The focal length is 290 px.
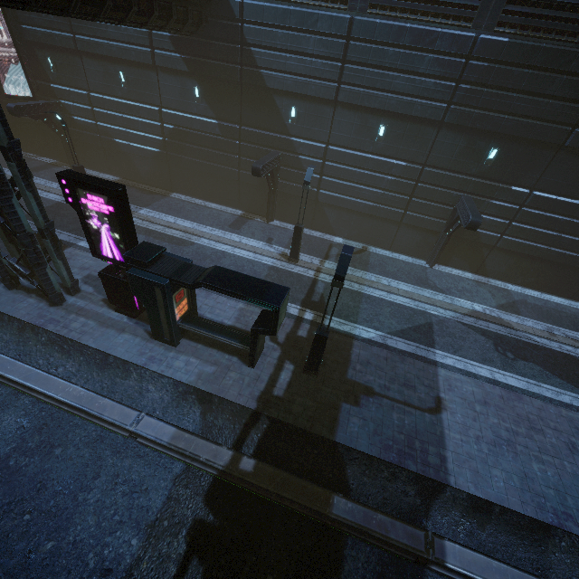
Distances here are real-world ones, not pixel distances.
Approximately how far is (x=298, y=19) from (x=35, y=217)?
51.7 feet

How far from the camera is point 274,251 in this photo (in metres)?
19.0

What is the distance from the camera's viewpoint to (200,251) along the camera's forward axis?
17.9 metres

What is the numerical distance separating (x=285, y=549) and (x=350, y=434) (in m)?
3.84

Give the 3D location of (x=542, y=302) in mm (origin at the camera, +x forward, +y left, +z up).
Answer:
(18500, -16159, -838)

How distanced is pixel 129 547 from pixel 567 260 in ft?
82.9

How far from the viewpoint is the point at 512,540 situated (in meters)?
9.19

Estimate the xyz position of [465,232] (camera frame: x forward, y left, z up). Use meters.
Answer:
(18.64, -11.33, 3.64)

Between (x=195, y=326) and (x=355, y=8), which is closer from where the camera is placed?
(x=195, y=326)

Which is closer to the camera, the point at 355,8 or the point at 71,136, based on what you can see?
the point at 355,8

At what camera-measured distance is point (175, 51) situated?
699 inches

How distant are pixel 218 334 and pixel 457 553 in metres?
10.4

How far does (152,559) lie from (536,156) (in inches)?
932

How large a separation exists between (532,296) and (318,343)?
1697 centimetres

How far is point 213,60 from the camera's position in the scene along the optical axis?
17562 mm

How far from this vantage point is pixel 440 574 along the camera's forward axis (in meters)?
8.59

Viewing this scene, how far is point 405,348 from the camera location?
13891 mm

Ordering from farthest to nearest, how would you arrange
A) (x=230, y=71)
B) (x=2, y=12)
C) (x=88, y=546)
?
(x=2, y=12) → (x=230, y=71) → (x=88, y=546)

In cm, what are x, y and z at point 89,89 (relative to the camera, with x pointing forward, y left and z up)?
(2109, 1460, 1460)

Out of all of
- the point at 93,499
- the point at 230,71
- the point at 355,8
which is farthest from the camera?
the point at 230,71

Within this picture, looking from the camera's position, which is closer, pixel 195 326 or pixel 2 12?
pixel 195 326

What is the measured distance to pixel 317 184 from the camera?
778 inches

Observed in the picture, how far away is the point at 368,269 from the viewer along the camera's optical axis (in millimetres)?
18828
